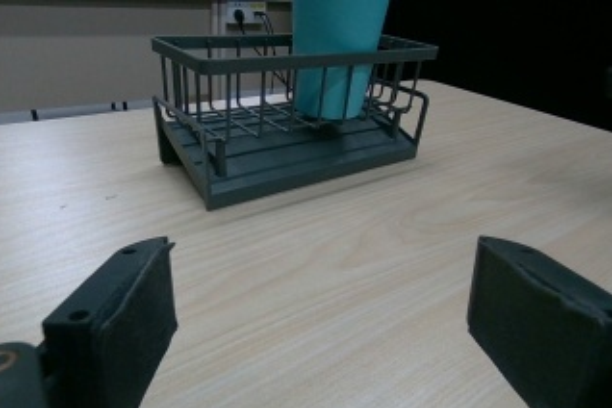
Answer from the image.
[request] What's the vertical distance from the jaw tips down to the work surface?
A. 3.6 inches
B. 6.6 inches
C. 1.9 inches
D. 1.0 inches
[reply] A. 3.6 inches
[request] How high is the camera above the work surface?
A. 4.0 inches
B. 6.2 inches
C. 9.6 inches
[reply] B. 6.2 inches
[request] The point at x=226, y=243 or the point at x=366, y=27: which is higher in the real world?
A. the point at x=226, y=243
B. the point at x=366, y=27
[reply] B. the point at x=366, y=27
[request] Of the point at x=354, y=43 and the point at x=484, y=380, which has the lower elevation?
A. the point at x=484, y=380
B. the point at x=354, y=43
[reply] A. the point at x=484, y=380
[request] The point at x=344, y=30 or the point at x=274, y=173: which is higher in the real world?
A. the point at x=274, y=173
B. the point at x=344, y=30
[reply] B. the point at x=344, y=30
